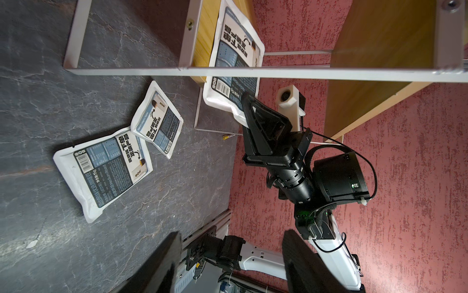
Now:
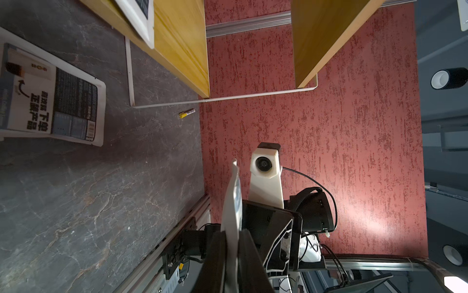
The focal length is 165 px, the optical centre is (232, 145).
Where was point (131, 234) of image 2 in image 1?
[174, 221]
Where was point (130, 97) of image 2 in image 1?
[195, 122]
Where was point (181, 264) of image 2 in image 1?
[198, 263]
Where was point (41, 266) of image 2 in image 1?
[131, 221]
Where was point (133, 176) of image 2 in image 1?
[184, 178]
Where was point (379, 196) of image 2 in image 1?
[410, 265]
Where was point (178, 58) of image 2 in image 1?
hidden
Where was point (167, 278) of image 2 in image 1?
[186, 269]
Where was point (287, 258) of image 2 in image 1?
moved
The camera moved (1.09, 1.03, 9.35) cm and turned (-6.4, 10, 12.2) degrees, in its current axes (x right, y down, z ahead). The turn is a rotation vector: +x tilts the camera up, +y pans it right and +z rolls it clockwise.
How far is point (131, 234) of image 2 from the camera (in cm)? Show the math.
Same point in image 1: (174, 221)
Lens distortion: small, but non-square pixels can throw off triangulation
Depth by eye ≈ 31.3 cm
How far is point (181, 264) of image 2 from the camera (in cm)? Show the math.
Same point in image 1: (198, 263)
Lens distortion: small, but non-square pixels can throw off triangulation
Depth by eye ≈ 49.4 cm
